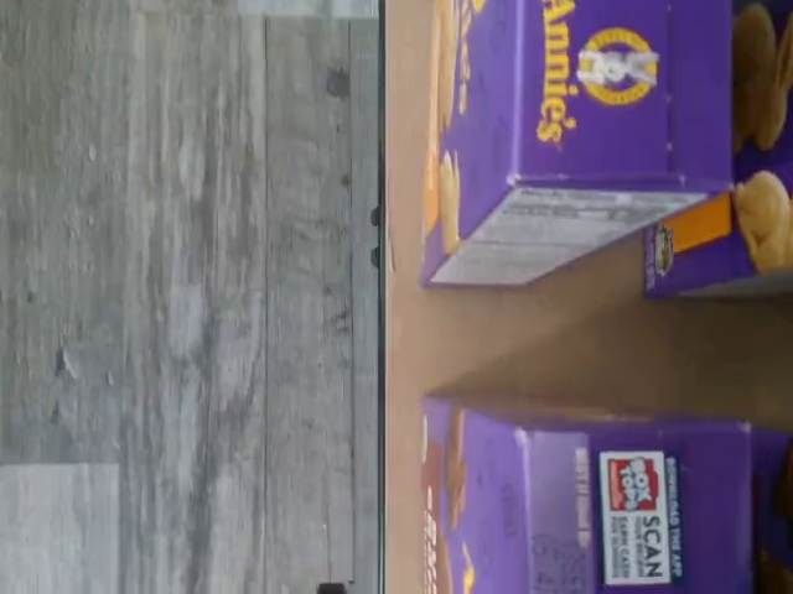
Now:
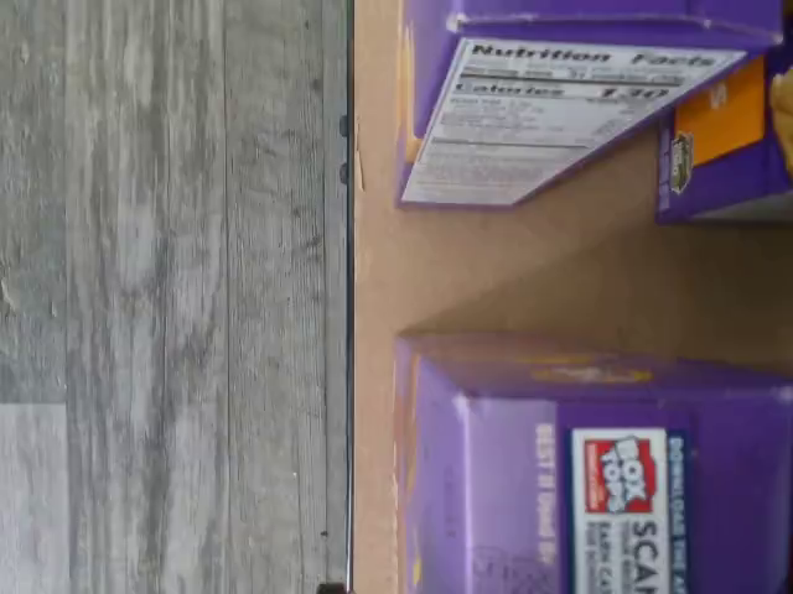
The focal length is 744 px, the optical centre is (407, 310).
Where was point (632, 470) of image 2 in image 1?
[641, 480]
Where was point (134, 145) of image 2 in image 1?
[186, 232]
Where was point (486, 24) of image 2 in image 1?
[534, 181]
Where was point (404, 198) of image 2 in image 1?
[433, 279]
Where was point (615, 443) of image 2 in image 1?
[629, 462]
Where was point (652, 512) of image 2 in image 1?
[656, 510]
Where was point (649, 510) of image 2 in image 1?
[654, 508]
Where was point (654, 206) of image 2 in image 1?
[643, 284]
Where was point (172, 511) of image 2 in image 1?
[213, 562]
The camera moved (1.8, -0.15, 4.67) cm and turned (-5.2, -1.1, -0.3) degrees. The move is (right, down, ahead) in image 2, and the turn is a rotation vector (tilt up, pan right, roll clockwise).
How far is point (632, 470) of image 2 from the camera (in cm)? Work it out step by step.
In image 1: (641, 480)
Lens distortion: small
With the camera's turn undone = (641, 480) rotated by (5.2, 1.1, 0.3) degrees = (652, 412)
Disparity in y = 412 - 470 = -58 px
Pixels from centre = 412 - 310 = 102 px
Depth = (focal length × move down - pixels from centre × move ahead) / disparity = (744 × (-0.15) - 102 × 4.67) / (-58) = (-111.6 - 476.34) / (-58) = -587.94 / (-58) = 10.1 cm
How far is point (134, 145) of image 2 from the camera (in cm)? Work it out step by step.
In image 1: (186, 232)
Lens distortion: small
With the camera's turn undone = (186, 232) rotated by (5.2, 1.1, 0.3) degrees = (199, 162)
Disparity in x = 199 - 134 = 65 px
Pixels from centre = 199 - 407 = -208 px
Depth = (focal length × move right - pixels from centre × move ahead) / disparity = (744 × 1.8 - (-208) × 4.67) / 65 = (1339.2 - (-971.36)) / 65 = 2310.56 / 65 = 35.5 cm
